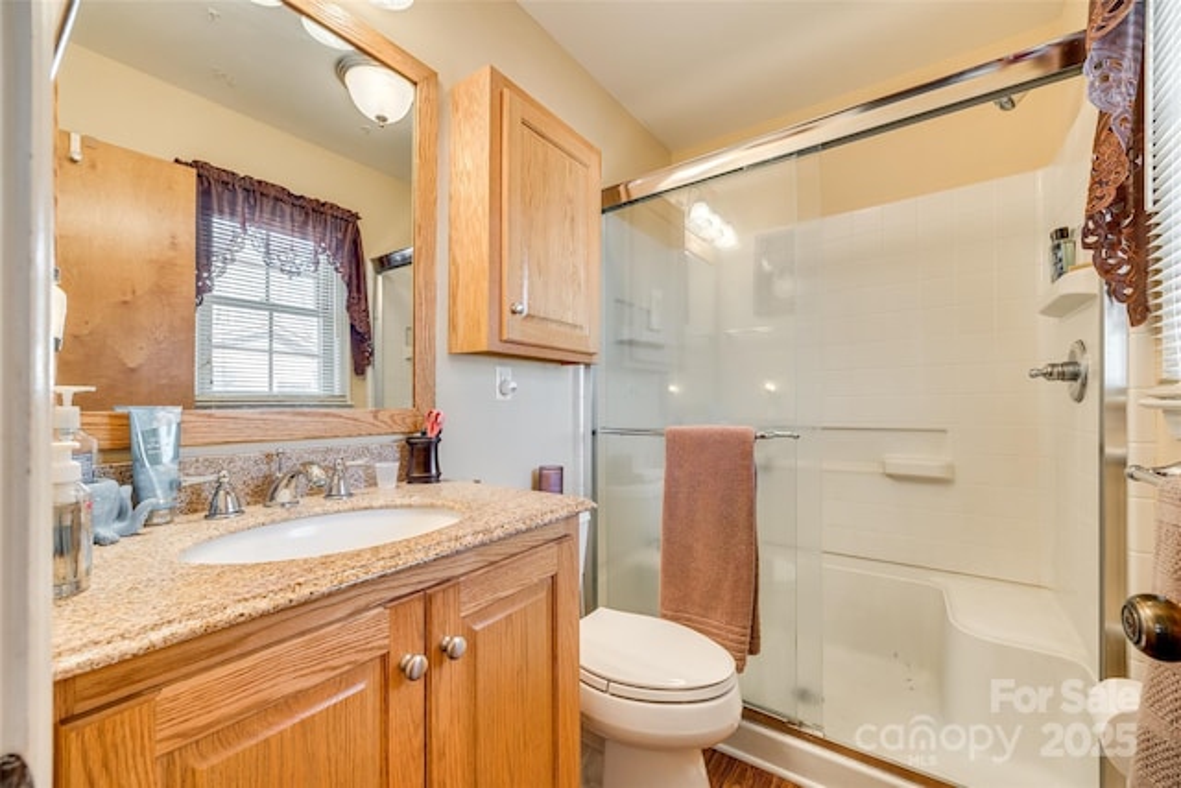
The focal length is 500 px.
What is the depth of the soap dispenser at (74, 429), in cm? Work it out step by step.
Endpoints: (78, 385), (84, 482)
Actual size ≈ 13.0 cm
Size in the image = √((84 − 78)² + (482 − 385)²) = 97 px
Distance from the camera = focal length × actual size ÷ size in the image = 500 × 13.0 ÷ 97 = 67.0 cm
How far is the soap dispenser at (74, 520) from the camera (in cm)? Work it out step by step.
Endpoints: (71, 441), (71, 596)
Actual size ≈ 15.7 cm
Size in the image = 596 − 441 = 155 px
Distance from the camera = focal length × actual size ÷ size in the image = 500 × 15.7 ÷ 155 = 50.6 cm
